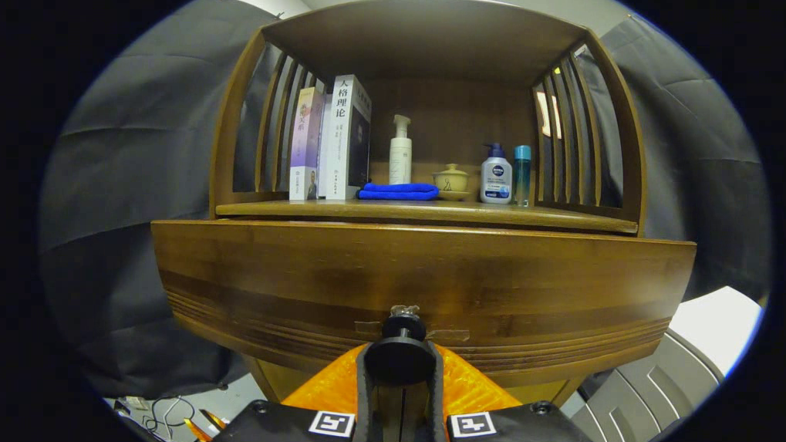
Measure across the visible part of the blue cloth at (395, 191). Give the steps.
Real span: about 13.2 cm
Endpoints: (359, 191), (438, 191)
Span in pixels = 438 - 359 = 79 px
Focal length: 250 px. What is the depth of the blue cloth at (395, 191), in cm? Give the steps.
Distance from the camera = focal length * real span / span in pixels = 250 * 13.2 / 79 = 41.8 cm
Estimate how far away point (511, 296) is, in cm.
14.6
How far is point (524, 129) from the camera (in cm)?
50.2
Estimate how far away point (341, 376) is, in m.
0.099
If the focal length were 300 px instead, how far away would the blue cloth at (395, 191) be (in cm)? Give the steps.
Distance from the camera = focal length * real span / span in pixels = 300 * 13.2 / 79 = 50.1 cm
